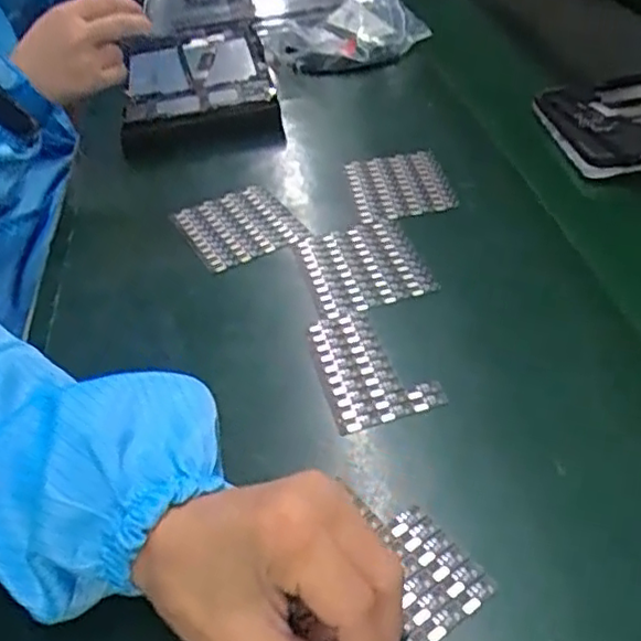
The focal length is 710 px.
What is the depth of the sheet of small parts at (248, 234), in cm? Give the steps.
Edges: (172, 217), (309, 233)
Real size ≈ 11.3 cm
Size in the image = √((309 − 172)² + (233 − 217)²) = 138 px
Distance from the camera = focal length × real size / size in the image = 710 × 11.3 / 138 = 58.1 cm
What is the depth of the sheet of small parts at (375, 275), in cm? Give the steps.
Edges: (310, 286), (419, 255)
Real size ≈ 8.4 cm
Size in the image = √((419 − 310)² + (286 − 255)²) = 113 px
Distance from the camera = focal length × real size / size in the image = 710 × 8.4 / 113 = 52.8 cm
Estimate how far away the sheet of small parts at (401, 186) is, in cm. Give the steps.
Edges: (352, 194), (447, 178)
Real size ≈ 8.4 cm
Size in the image = √((447 − 352)² + (194 − 178)²) = 96 px
Distance from the camera = focal length × real size / size in the image = 710 × 8.4 / 96 = 62.1 cm
